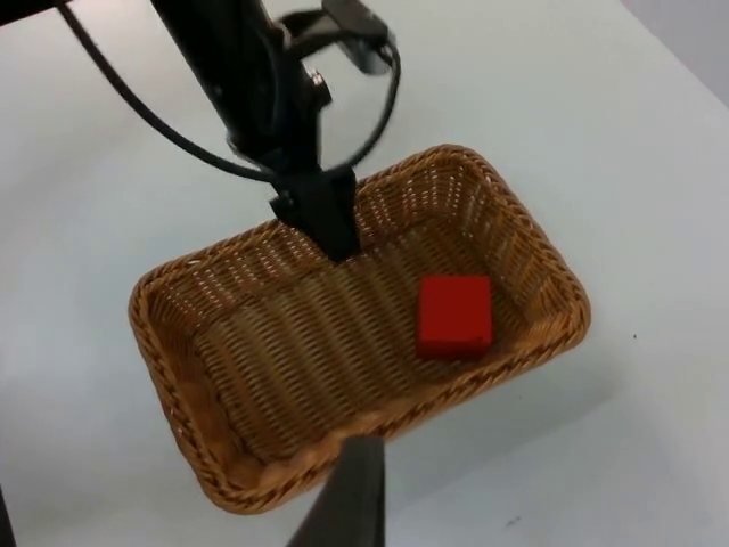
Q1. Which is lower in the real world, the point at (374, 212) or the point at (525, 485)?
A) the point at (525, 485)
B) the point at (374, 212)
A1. A

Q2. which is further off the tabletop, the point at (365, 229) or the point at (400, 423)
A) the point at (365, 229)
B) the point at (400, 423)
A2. B

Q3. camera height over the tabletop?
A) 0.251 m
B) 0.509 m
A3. B

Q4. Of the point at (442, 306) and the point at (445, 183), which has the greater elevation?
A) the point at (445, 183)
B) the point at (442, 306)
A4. B

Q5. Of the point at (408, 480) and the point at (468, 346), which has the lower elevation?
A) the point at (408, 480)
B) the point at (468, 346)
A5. A

